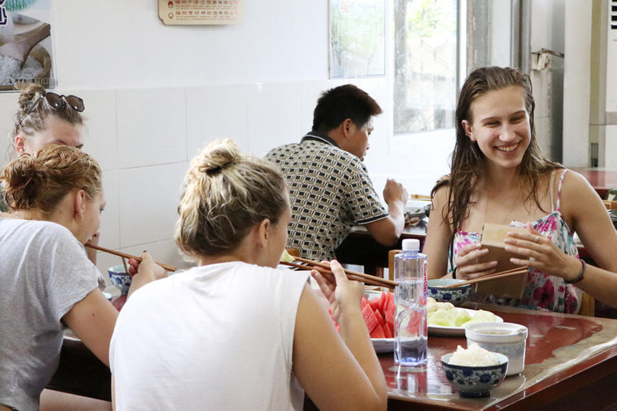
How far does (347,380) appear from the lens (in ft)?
4.84

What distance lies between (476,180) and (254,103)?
157 centimetres

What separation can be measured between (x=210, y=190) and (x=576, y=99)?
4.53m

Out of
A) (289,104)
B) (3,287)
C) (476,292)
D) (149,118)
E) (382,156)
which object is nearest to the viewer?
(3,287)

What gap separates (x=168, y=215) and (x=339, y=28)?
5.13 feet

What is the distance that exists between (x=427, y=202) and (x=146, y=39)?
5.33 feet

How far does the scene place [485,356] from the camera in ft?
5.36

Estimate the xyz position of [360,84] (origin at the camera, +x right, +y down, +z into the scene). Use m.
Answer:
(0.30, -0.69, 4.69)

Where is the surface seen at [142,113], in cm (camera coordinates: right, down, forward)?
(-70, -39, 347)

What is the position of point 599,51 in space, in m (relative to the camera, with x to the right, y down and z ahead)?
(1.93, -1.02, 5.42)

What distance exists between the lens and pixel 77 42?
3.21 metres

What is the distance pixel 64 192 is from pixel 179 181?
158cm

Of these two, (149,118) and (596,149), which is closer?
(149,118)

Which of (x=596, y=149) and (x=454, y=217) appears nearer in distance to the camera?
(x=454, y=217)

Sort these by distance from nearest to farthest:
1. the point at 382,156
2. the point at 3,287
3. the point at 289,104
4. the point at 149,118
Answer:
the point at 3,287, the point at 149,118, the point at 289,104, the point at 382,156

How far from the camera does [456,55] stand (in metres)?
5.69

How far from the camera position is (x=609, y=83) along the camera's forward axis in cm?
543

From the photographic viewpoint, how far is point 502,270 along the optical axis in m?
2.33

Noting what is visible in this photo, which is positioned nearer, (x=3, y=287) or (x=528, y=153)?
(x=3, y=287)

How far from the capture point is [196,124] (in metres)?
3.71

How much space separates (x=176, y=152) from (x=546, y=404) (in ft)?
7.65

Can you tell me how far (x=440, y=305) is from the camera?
2.13 metres

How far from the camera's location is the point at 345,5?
180 inches
